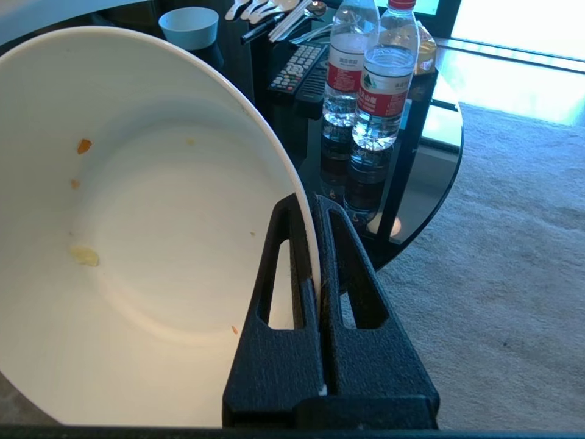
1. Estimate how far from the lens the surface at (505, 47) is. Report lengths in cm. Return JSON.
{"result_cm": 173.4}
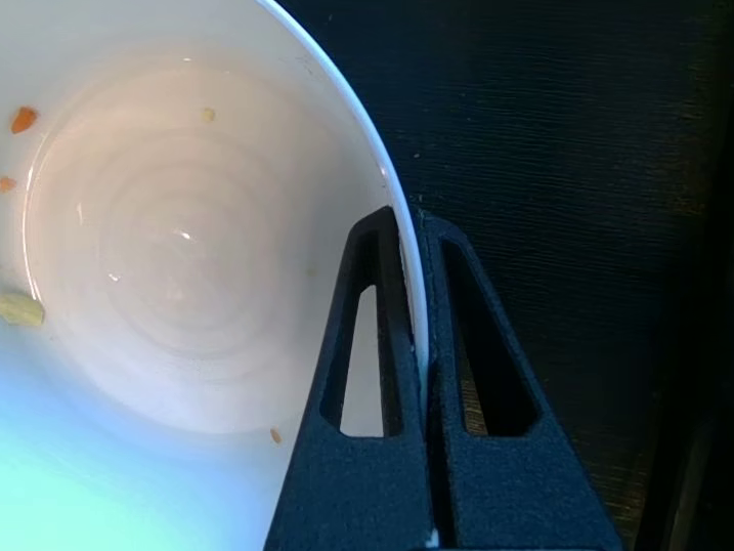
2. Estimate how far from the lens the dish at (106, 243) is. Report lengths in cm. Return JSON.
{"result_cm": 15.5}
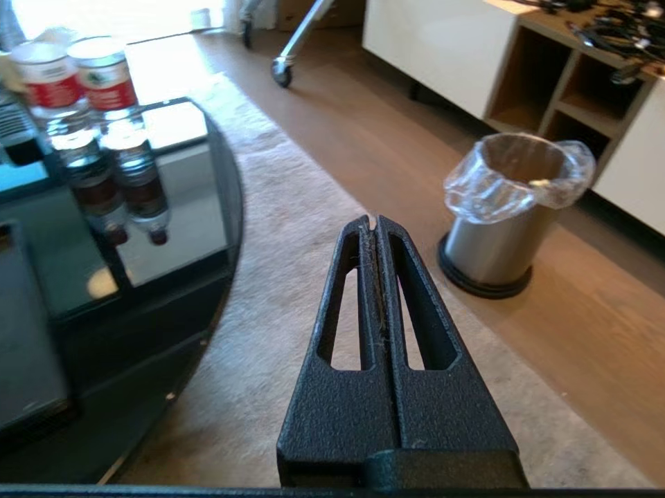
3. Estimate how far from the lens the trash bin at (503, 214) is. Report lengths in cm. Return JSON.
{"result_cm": 78.3}
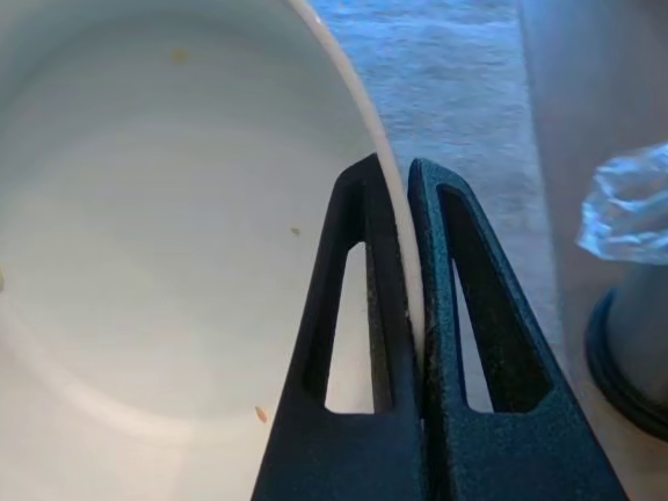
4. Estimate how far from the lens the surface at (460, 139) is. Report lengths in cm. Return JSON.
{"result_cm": 113.9}
